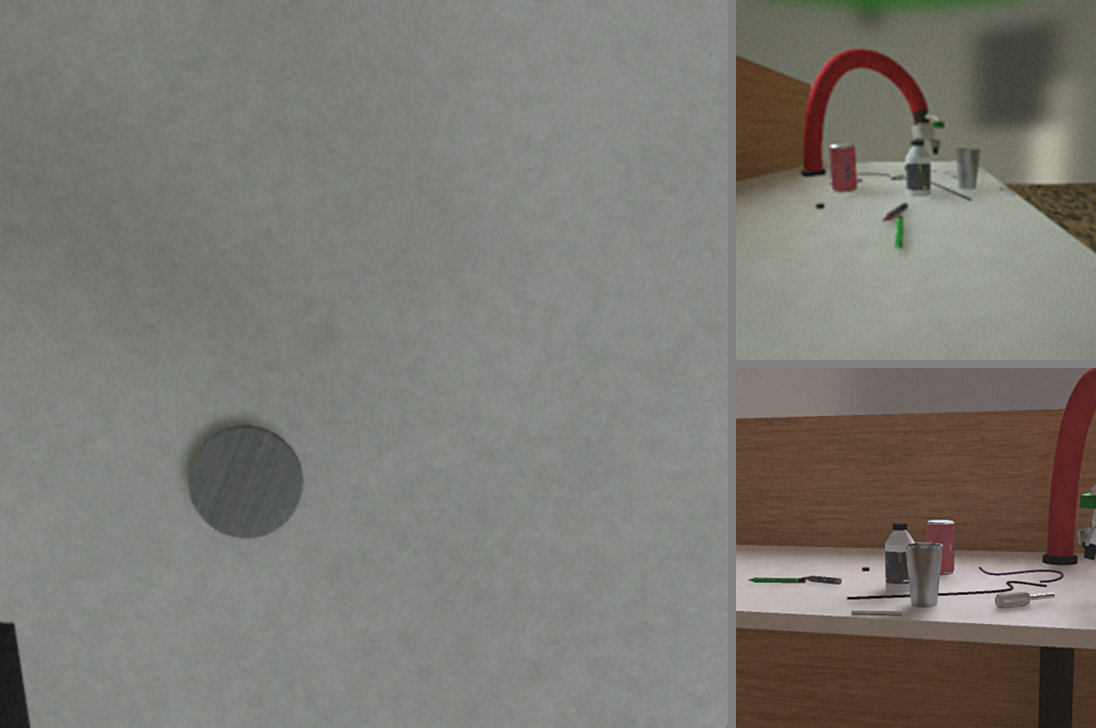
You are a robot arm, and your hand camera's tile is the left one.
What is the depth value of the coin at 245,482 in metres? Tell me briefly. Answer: Depth: 0.168m.
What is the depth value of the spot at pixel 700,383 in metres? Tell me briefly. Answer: Depth: 0.167m.
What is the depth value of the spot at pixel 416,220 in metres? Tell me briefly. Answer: Depth: 0.164m.
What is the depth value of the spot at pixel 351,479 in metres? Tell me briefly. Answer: Depth: 0.170m.
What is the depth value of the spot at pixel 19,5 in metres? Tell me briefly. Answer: Depth: 0.160m.
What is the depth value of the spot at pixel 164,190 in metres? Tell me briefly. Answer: Depth: 0.164m.
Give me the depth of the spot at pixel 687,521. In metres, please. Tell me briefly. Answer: The spot at pixel 687,521 sits about 0.170m away.
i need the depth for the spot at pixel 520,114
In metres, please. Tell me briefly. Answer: Roughly 0.161m.
